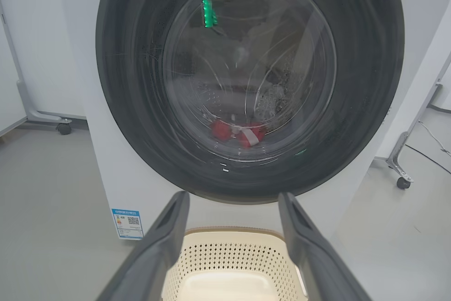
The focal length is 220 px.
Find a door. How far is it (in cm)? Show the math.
Pixel: (128, 114)
Edges: (107, 102), (391, 102)
Span in pixels = 391 - 107 = 284 px
Actual span: about 43.6 cm
Depth = focal length * actual span / span in pixels = 220 * 43.6 / 284 = 33.8 cm
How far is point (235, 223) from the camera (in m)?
0.527
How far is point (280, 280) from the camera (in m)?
0.490
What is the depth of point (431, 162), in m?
1.297
